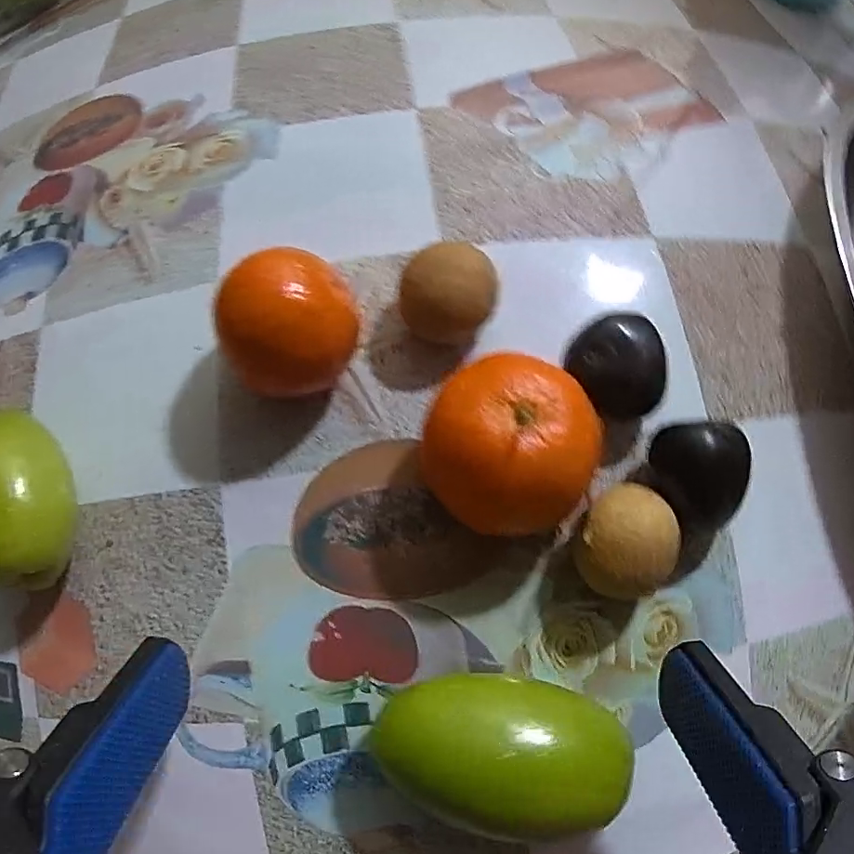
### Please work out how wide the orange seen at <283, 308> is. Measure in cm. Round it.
Probably around 3 cm.

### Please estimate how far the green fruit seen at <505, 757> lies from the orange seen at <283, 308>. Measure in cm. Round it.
About 10 cm.

